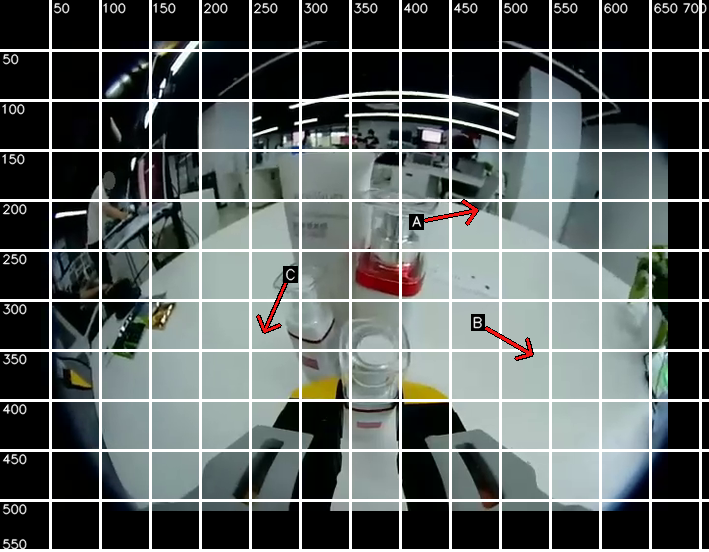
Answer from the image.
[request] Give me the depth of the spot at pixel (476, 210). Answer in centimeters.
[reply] 72.0
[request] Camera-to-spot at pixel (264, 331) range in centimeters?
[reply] 22.9
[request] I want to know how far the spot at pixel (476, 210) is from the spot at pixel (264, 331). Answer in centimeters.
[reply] 83.6
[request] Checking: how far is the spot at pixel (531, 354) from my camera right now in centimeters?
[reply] 20.2
